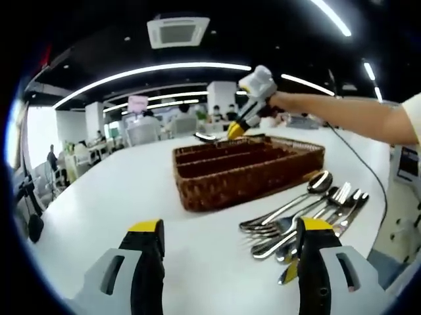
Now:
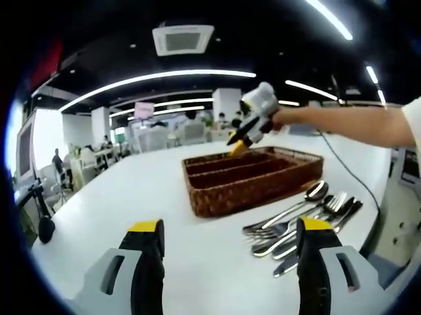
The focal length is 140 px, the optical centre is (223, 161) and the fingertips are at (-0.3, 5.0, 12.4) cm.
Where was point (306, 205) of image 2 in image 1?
[309, 197]
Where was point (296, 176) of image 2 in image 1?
[296, 166]
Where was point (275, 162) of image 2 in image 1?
[272, 151]
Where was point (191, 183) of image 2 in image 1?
[180, 172]
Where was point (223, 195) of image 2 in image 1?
[216, 186]
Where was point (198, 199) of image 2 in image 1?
[187, 191]
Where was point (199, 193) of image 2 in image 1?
[188, 183]
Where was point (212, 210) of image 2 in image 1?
[204, 204]
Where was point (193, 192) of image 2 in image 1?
[181, 182]
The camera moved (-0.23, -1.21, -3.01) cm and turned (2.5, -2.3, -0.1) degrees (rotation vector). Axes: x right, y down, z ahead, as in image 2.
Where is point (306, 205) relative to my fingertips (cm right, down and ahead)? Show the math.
Match in image 1: (309, 197)
Lens distortion: large, but it mostly cancels out here
Corrected for the turn = (309, 197) rotated by (-2.5, 2.3, 0.1) degrees = (318, 205)
Parallax in x = 318 - 306 = 12 px
Pixels from centre = 318 - 223 = 95 px
Depth = (focal length · move right - pixels from centre · move ahead) / parallax = (140 · (-0.23) - 95 · (-3.01)) / 12 = (-32.2 - (-285.95)) / 12 = 253.75 / 12 = 21.1 cm
Right of the camera ≈ 14.8 cm
Down from the camera ≈ 7.8 cm
From the fingertips = (right, down, depth) - fingertips = (14.8, 7.8, 21.1) - (-0.3, 5.0, 12.4) = (15.1, 2.8, 8.7) cm
Is that point where the fingertips would close? no
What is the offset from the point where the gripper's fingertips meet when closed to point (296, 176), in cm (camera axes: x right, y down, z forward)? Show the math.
Match in image 1: (296, 166)
Lens distortion: small
Corrected for the turn = (296, 166) rotated by (-2.5, 2.3, 0.1) degrees = (303, 172)
Parallax in x = 303 - 296 = 7 px, too small to triangulate
Depth by eye ≈ 27.0 cm
Right of the camera ≈ 15.6 cm
Down from the camera ≈ 3.2 cm
From the fingertips = (right, down, depth) - fingertips = (15.6, 3.2, 27.0) - (-0.3, 5.0, 12.4) = (15.9, -1.8, 14.6) cm
Is that point where the fingertips would close? no
